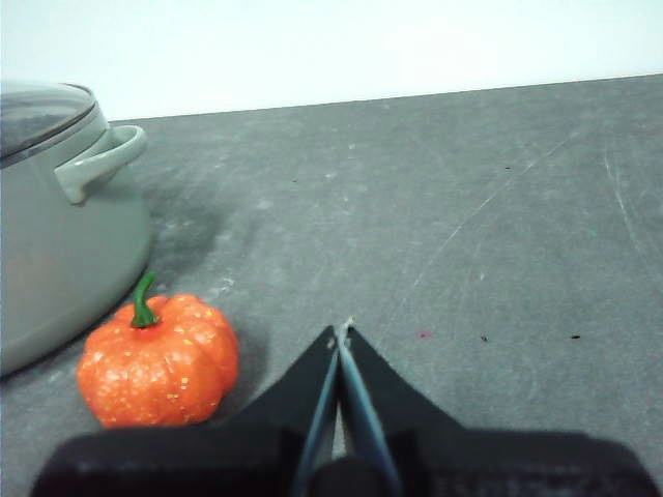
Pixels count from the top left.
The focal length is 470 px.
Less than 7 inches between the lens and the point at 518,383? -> No
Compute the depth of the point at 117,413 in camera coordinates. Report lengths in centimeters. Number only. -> 23.0
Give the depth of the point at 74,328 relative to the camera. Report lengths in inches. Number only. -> 12.2
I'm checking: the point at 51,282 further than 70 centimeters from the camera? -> No
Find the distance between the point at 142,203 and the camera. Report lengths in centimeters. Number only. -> 38.3
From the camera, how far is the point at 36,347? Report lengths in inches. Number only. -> 11.5
